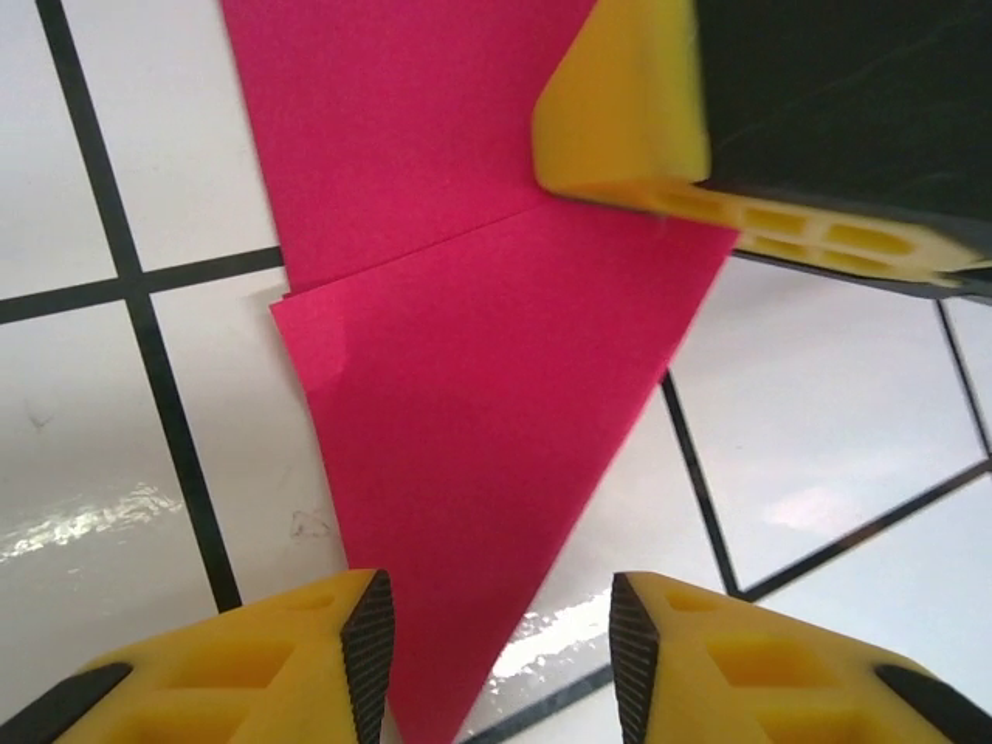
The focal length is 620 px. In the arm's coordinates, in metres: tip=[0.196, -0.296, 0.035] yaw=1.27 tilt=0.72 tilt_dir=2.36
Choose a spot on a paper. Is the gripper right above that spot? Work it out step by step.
Paper: pixel (481, 326)
Spot straight below the gripper: (454, 575)
Error right in the picture: about 0.004 m
Error up in the picture: about 0.048 m
Picture right, in the arm's axes = (cos(yaw), sin(yaw)) = (cos(1.27), sin(1.27)) = (0.296, 0.955)
Picture up, in the arm's axes = (-sin(yaw), cos(yaw)) = (-0.955, 0.296)
Move = error right * picture right + error up * picture up = 0.004 * (0.296, 0.955) + 0.048 * (-0.955, 0.296) = (-0.045, 0.018) m
New position = tip + move = (0.196, -0.296) + (-0.045, 0.018) = (0.151, -0.278) m
Length of the move = sqrt((-0.045)^2 + 0.018^2) = 0.048 m
Lined up (within 0.02 m)? 0.048 >= 0.02, so no
